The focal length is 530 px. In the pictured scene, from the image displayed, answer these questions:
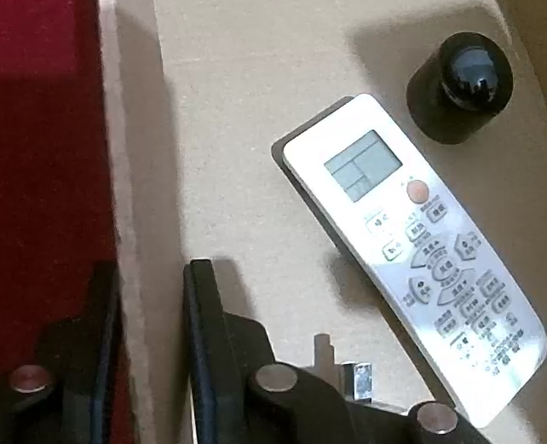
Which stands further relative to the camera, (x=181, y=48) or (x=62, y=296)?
(x=181, y=48)

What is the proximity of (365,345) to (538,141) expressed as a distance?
0.440ft

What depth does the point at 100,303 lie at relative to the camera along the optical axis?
0.314 ft

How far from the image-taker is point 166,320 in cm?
9.4

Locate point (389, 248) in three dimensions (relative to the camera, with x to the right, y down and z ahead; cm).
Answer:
(4.2, 1.0, 18.6)

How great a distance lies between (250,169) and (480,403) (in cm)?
12.7

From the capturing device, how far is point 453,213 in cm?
19.4

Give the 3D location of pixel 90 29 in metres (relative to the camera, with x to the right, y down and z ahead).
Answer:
(-0.077, -0.083, 0.205)

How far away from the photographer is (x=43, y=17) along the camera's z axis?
0.202 meters

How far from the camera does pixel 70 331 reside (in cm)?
8.8

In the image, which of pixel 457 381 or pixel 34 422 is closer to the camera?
pixel 34 422

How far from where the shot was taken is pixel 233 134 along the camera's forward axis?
0.667ft

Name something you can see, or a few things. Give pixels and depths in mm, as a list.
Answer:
- open cardboard box (123, 81): 85 mm
- white remote (420, 243): 189 mm
- black round-topped jar (458, 86): 192 mm

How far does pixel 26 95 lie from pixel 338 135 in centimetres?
12.6

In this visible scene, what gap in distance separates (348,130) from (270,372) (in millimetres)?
130

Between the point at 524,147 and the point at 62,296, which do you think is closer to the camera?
the point at 62,296

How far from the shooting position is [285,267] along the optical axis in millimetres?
196

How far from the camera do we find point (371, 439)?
0.078 meters
